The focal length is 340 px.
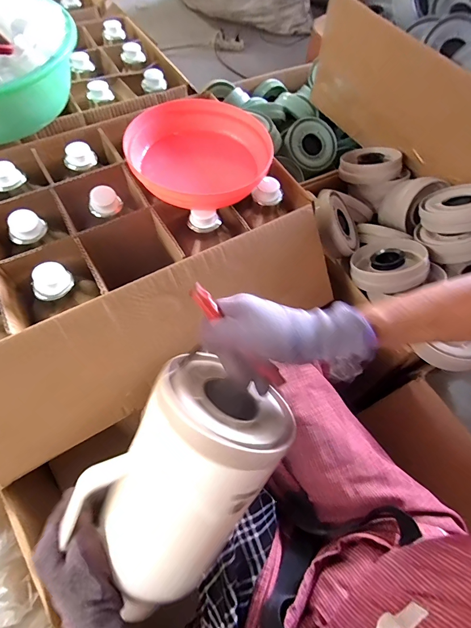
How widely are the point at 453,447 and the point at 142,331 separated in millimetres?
566

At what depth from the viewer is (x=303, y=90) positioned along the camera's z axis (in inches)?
45.14

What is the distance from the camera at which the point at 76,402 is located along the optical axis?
47.7cm

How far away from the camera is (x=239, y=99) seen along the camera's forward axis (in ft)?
2.968

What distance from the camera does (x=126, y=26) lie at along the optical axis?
2.881 ft

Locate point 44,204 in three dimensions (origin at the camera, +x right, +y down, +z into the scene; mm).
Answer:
(-313, -180, 562)

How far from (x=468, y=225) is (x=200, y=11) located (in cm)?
228.0

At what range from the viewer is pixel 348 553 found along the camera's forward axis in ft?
1.347

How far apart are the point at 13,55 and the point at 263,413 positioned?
2.047 feet

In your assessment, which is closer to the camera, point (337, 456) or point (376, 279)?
point (337, 456)

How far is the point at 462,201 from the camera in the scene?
679mm

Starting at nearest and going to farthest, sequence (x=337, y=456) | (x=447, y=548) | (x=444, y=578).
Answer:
1. (x=444, y=578)
2. (x=447, y=548)
3. (x=337, y=456)

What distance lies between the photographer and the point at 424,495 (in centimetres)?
46.9

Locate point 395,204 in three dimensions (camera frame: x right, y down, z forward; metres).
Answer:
(0.361, -0.246, 0.770)

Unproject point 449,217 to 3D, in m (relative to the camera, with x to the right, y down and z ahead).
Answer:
(0.407, -0.184, 0.652)

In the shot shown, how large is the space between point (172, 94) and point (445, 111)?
56.6cm

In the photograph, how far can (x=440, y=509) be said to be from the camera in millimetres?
461

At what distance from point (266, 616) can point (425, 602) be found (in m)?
0.166

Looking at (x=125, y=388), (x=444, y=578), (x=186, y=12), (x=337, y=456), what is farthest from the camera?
(x=186, y=12)

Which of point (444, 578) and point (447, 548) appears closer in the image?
point (444, 578)

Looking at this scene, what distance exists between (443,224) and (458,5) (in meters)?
0.509

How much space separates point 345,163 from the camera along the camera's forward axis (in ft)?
2.583

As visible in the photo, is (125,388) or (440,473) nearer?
(125,388)
